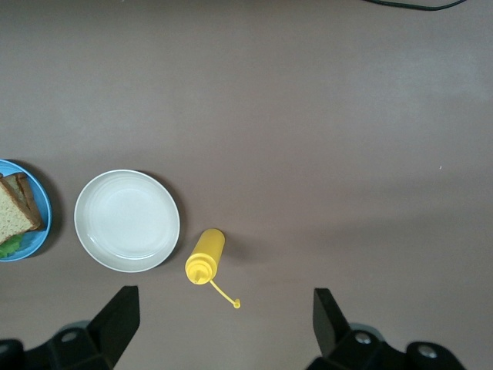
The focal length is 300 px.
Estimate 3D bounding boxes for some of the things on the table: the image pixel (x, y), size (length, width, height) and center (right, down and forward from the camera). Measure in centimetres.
- yellow squeeze bottle: [201, 267]; [9.8, 4.6, 16.0]; [-4.1, 12.4, 50.0] cm
- white plate: [125, 220]; [19.3, 19.2, 1.9]; [-22.6, 6.9, 56.8] cm

